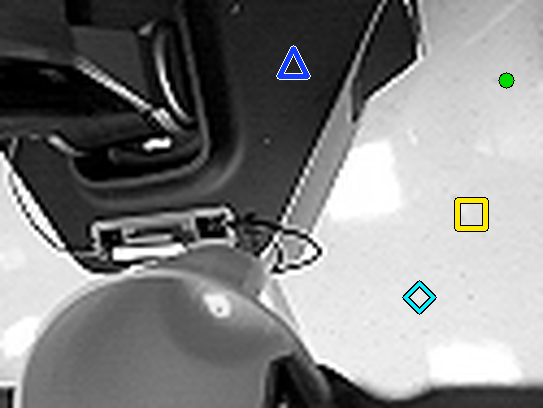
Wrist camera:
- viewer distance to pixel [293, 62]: 42.7 centimeters
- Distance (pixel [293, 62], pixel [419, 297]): 54.4 centimeters
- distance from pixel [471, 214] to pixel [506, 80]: 22.8 centimeters
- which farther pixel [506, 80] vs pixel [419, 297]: pixel [419, 297]
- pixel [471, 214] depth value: 72.3 centimeters
